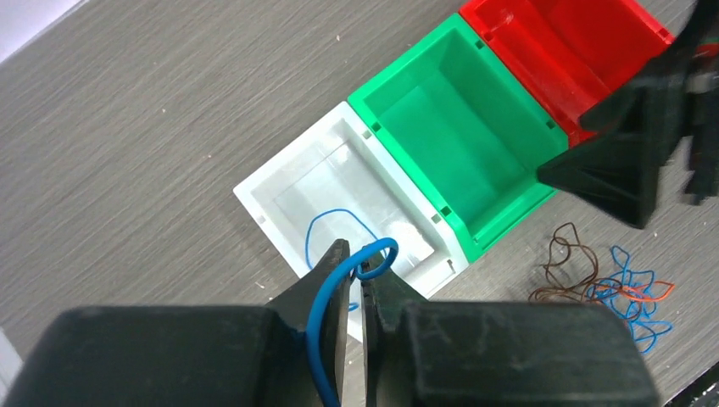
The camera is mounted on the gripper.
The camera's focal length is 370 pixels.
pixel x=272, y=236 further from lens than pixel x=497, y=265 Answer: No
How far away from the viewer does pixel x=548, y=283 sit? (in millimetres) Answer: 363
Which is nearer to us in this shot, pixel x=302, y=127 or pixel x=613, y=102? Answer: pixel x=613, y=102
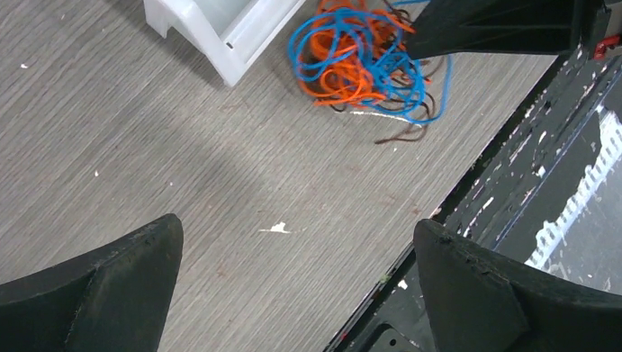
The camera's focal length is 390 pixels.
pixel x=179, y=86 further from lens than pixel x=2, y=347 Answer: Yes
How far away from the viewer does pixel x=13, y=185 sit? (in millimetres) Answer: 226
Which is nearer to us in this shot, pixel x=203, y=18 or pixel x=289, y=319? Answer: pixel x=203, y=18
